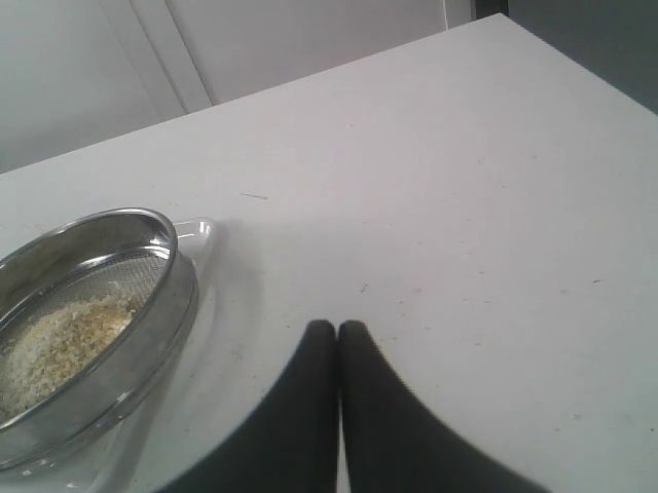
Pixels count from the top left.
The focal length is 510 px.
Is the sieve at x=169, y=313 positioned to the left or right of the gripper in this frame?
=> Left
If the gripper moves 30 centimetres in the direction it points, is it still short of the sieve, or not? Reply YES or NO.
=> NO
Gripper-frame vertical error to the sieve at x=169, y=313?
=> 10.2 centimetres down
